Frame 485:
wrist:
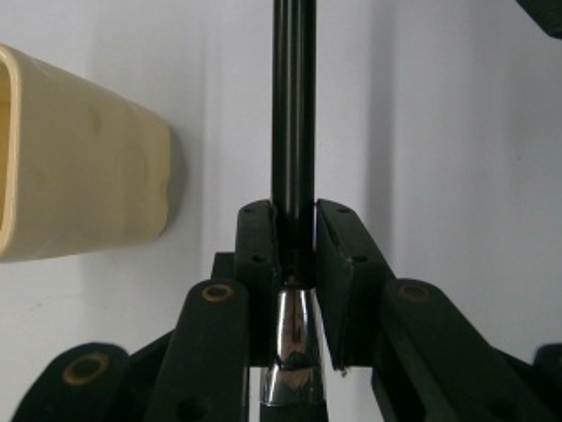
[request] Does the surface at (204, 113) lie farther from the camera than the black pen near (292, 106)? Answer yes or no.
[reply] Yes
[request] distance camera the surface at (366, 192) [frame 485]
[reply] 203 mm
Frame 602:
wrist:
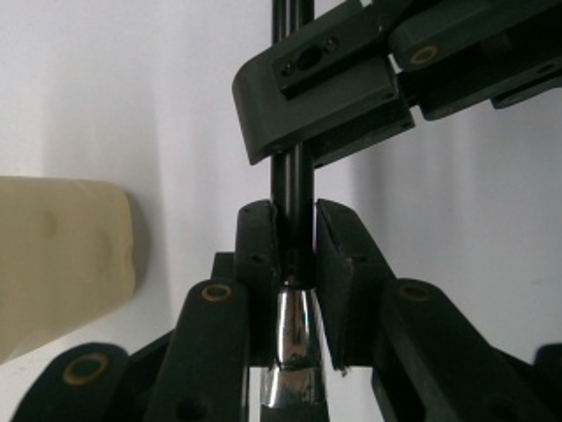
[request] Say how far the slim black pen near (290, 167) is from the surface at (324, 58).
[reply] 25 mm
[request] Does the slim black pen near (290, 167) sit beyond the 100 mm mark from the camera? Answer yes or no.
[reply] No
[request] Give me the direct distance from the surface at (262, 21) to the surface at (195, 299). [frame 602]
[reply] 190 mm
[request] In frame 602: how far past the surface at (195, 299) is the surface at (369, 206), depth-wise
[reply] 140 mm
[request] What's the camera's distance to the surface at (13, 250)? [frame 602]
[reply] 148 mm
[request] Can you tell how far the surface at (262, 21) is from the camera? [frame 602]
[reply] 214 mm
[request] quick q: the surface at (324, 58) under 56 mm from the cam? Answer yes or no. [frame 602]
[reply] No
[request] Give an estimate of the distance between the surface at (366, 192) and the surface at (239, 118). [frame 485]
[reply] 83 mm
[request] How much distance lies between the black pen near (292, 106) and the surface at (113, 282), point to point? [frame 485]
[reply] 210 mm
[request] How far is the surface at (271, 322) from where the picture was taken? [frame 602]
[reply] 76 mm
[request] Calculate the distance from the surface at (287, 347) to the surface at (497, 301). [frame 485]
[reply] 143 mm
